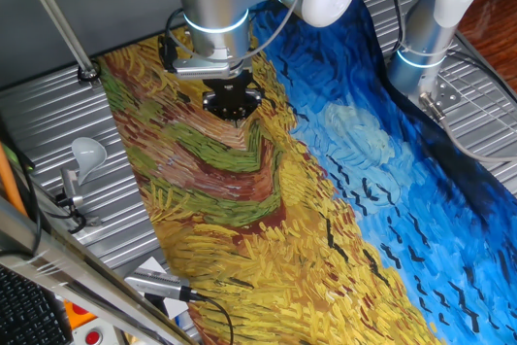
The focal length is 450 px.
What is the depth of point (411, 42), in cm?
103.4
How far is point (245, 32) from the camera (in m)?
0.725
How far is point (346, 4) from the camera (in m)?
0.663
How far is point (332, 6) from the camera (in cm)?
63.8
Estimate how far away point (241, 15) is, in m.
0.681
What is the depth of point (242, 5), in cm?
67.2
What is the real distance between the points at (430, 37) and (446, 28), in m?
0.039
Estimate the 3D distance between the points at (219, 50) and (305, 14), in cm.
16.0
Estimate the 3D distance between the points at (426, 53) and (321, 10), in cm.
48.9
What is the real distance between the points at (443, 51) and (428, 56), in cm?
4.0
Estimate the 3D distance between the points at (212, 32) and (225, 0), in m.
0.064
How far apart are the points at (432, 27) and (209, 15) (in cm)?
53.3
